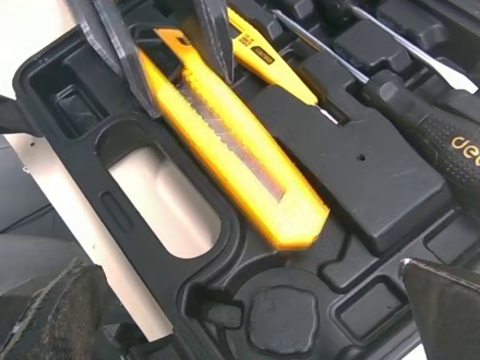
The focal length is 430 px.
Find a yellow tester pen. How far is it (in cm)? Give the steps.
Position in the image: (204, 110)
Opposite edges: (203, 162), (256, 118)
Span in the image = √((256 − 203)² + (162 − 118)²) = 69 px
Actual span ≈ 2.9 cm
Distance = focal length × actual span ÷ span in the image = 430 × 2.9 ÷ 69 = 18.1 cm
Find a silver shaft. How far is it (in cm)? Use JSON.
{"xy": [454, 78], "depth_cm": 18.3}
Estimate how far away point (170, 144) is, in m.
0.195
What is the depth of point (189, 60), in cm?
20.1
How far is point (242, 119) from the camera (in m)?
0.181
